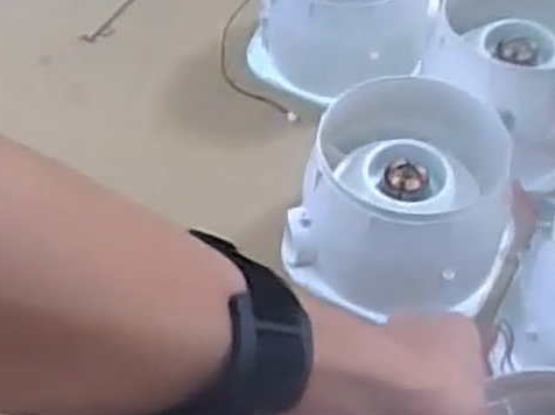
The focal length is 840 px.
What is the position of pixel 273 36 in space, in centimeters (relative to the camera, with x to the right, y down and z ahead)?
(-0.3, -13.3, 64.8)

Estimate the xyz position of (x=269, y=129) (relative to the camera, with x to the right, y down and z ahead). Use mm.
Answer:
(-6, -58, 626)

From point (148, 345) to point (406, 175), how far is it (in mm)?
334

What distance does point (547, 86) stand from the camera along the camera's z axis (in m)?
0.541

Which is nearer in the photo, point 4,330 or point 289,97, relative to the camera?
point 4,330

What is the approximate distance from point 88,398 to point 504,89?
402 mm

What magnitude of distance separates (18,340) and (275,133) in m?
0.445

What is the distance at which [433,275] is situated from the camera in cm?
49.9

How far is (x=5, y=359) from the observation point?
0.645 ft

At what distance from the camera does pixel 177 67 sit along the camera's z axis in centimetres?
68.4

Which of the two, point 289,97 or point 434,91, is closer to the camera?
point 434,91

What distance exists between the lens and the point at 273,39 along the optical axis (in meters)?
0.650

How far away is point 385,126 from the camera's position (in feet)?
1.821

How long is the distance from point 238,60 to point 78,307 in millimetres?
515

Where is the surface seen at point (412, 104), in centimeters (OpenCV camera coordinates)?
(8.6, -6.7, 54.4)

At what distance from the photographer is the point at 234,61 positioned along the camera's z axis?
687mm

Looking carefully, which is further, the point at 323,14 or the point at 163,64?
the point at 163,64

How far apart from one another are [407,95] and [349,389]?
286 millimetres

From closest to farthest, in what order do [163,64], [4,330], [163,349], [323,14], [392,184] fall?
[4,330] → [163,349] → [392,184] → [323,14] → [163,64]

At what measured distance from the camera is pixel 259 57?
67.4 centimetres

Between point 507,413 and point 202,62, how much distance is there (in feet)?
1.221

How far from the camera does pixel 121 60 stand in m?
0.693

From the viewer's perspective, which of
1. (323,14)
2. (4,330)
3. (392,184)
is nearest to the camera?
(4,330)
